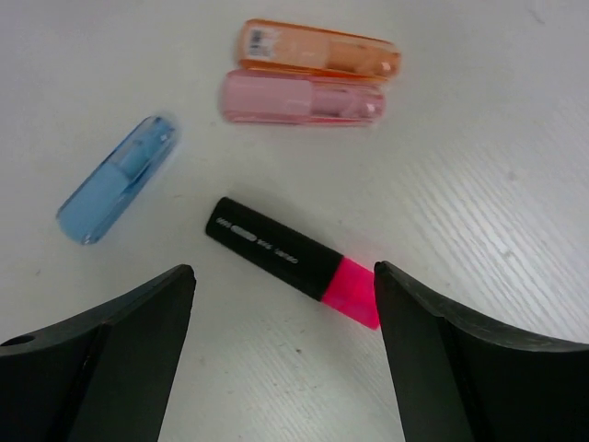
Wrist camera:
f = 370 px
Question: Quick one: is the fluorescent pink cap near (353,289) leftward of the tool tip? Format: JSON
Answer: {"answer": false}

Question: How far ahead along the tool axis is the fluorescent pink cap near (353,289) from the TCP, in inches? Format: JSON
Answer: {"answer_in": 0.5}

